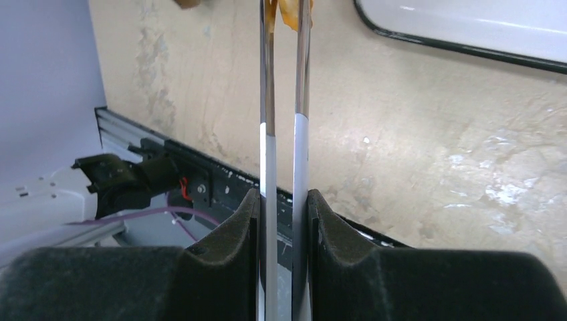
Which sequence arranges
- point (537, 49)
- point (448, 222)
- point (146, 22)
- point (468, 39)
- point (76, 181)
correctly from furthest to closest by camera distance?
1. point (146, 22)
2. point (76, 181)
3. point (448, 222)
4. point (468, 39)
5. point (537, 49)

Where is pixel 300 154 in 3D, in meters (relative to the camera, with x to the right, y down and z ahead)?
(0.005, -0.005, 0.133)

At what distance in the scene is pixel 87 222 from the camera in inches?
15.26

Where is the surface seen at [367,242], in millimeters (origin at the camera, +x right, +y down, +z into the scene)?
(22, 22, 80)

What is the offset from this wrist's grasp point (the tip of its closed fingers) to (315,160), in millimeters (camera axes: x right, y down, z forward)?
(33, -20, 186)

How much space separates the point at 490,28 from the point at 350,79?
0.115 m

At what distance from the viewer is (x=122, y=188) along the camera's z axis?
0.403m

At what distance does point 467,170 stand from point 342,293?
238mm

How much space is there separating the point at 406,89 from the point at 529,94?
0.086 meters

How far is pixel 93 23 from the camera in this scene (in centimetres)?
54.7

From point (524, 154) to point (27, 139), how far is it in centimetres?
78.0

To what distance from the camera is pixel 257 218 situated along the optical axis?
10.5cm

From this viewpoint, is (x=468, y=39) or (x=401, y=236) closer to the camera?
(x=468, y=39)

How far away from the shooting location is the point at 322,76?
0.977 ft

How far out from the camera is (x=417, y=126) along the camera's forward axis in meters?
0.257

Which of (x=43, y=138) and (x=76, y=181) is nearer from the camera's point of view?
(x=76, y=181)

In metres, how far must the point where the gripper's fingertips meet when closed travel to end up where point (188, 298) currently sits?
0.106

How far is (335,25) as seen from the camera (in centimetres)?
27.3

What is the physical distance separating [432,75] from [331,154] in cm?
12.6

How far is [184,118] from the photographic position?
0.463 metres

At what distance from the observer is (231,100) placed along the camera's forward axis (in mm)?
388

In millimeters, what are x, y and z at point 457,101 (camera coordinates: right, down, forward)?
(137, -51, 233)

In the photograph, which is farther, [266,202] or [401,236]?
[401,236]

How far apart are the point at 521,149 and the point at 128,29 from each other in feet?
1.858

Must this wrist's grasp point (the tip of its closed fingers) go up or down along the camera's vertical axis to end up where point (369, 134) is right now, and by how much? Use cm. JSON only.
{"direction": "up", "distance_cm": 4.6}

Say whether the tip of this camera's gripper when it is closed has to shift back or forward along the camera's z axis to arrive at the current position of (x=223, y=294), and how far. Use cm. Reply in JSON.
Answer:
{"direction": "back", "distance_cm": 9.5}

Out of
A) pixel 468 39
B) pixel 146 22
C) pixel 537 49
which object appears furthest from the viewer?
pixel 146 22
